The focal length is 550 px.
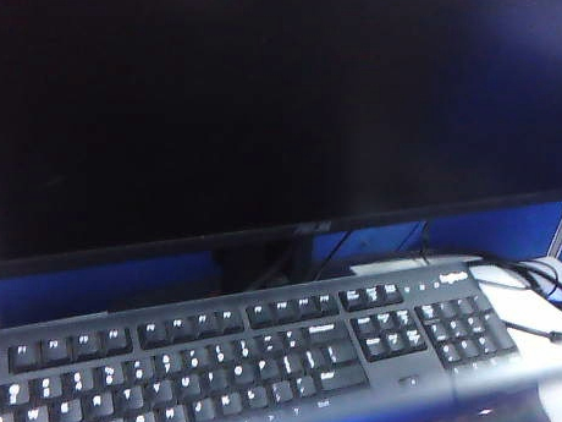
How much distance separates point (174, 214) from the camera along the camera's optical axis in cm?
34.3

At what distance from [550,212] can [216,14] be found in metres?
0.612

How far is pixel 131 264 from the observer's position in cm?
51.2

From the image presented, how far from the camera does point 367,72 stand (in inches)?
13.58

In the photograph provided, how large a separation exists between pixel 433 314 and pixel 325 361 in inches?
4.48

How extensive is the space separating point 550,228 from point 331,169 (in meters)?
0.520

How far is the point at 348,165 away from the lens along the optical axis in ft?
1.238

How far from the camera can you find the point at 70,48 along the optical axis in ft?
0.895

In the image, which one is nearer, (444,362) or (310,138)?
(310,138)

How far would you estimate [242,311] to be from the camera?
1.410 ft

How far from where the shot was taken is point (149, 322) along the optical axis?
406 mm

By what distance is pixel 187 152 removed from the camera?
1.066 ft

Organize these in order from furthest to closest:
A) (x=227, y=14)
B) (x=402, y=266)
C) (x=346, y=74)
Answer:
1. (x=402, y=266)
2. (x=346, y=74)
3. (x=227, y=14)

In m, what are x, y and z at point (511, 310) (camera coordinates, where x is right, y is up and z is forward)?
(0.242, -0.104, 0.576)

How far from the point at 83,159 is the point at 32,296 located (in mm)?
245

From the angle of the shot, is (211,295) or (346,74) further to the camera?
(211,295)

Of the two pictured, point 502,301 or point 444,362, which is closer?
point 444,362

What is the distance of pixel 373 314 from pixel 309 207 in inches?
5.04

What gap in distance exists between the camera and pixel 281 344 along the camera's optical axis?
415 millimetres

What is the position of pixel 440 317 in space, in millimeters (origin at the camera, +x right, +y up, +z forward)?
(138, -92, 473)

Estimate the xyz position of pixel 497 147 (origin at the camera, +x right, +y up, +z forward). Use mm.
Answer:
(166, 49, 426)

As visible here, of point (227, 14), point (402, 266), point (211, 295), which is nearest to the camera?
point (227, 14)

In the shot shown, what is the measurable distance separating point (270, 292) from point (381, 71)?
0.639ft
